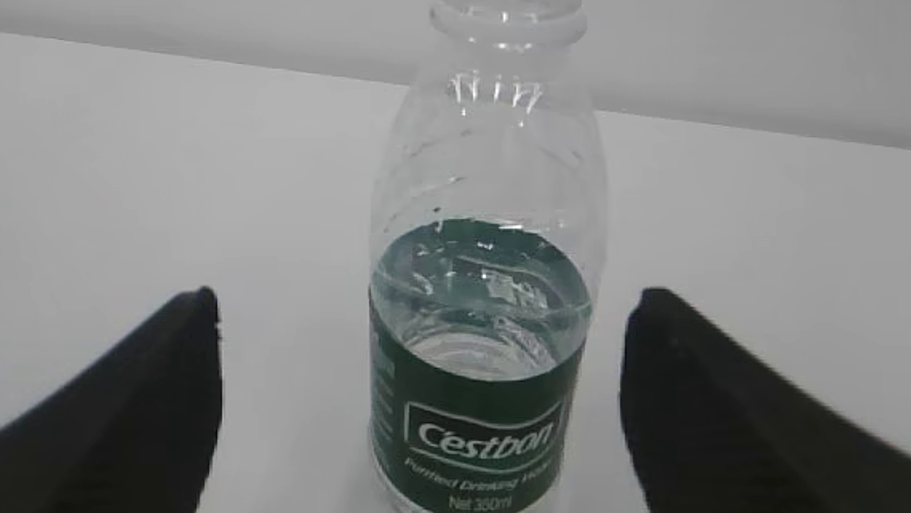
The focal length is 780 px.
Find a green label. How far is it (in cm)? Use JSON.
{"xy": [470, 448], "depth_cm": 19.4}
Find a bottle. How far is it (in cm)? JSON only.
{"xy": [488, 238], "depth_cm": 17.2}
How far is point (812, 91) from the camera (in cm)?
43.6
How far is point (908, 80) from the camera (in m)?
0.419
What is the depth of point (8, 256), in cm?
33.2
